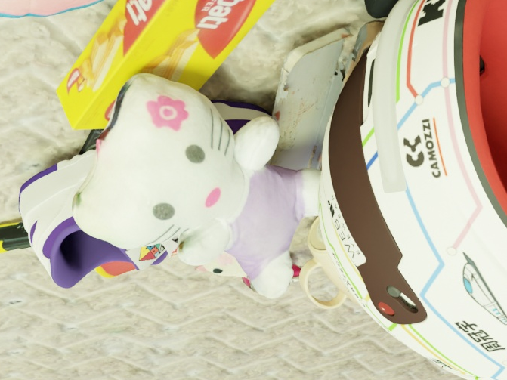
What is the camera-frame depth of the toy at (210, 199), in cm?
54.6
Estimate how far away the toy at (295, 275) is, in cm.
81.5
